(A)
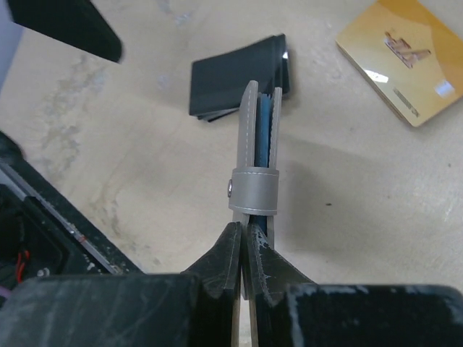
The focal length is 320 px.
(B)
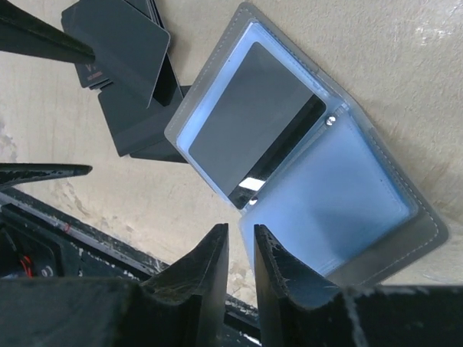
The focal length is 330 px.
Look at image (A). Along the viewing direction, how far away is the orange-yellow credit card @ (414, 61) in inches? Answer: 7.9 in
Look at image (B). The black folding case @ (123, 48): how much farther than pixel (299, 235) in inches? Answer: 1.9 in
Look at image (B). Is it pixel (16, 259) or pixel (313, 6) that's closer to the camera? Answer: pixel (313, 6)
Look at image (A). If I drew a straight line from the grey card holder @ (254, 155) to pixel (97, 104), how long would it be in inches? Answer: 12.2 in
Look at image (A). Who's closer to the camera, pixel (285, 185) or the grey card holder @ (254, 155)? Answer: the grey card holder @ (254, 155)
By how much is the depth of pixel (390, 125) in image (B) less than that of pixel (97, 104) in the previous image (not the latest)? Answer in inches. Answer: 9.3 in
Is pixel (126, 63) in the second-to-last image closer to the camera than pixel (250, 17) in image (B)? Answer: no
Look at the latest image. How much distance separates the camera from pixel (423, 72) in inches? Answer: 5.7 in
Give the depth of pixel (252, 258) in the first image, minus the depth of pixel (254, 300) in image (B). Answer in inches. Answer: -5.8 in
